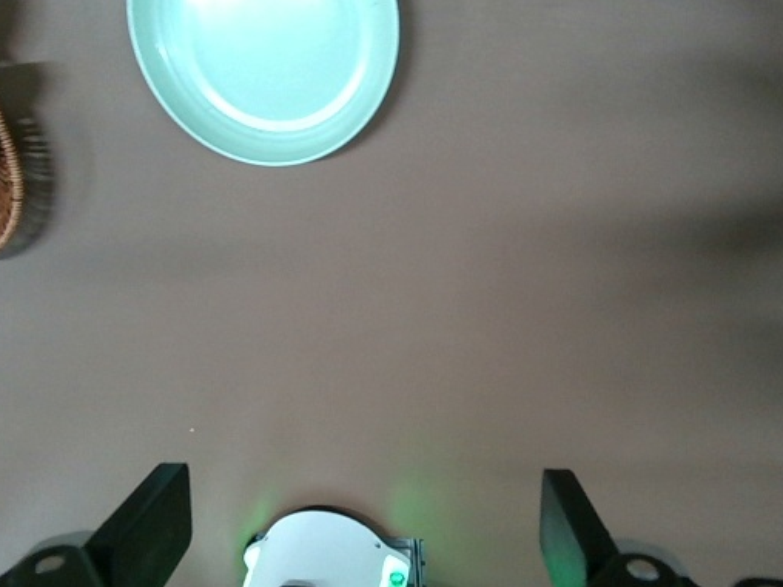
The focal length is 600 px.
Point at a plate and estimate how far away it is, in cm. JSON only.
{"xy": [261, 0], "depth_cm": 43.5}
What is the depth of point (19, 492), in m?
0.70
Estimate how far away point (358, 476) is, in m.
0.62
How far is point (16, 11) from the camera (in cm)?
46.3
